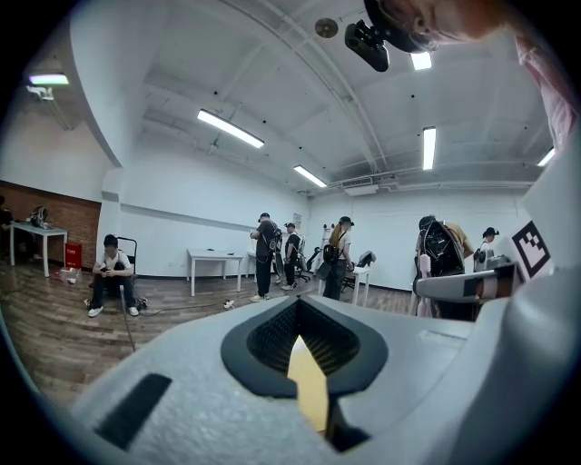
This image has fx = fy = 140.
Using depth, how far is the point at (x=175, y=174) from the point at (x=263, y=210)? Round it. 2.4 m
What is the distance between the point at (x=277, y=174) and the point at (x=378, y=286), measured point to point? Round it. 4.4 m
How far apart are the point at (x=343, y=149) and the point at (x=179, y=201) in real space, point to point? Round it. 3.9 m
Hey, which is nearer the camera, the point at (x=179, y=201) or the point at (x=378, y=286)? The point at (x=179, y=201)
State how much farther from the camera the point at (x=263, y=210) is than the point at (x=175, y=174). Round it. 1.7 m
